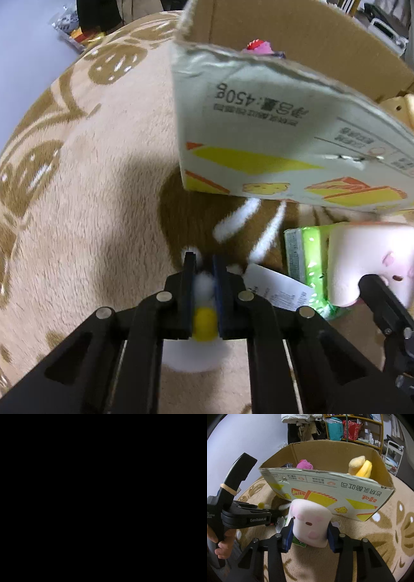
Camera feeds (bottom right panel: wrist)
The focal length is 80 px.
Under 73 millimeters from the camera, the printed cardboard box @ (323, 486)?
no
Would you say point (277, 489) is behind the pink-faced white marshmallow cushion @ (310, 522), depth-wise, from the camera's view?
yes
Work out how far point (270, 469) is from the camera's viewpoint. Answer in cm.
12.0 centimeters
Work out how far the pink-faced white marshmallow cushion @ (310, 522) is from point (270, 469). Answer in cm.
10.9 centimeters
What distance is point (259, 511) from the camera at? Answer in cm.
10.7 centimeters
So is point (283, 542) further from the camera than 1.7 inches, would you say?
yes
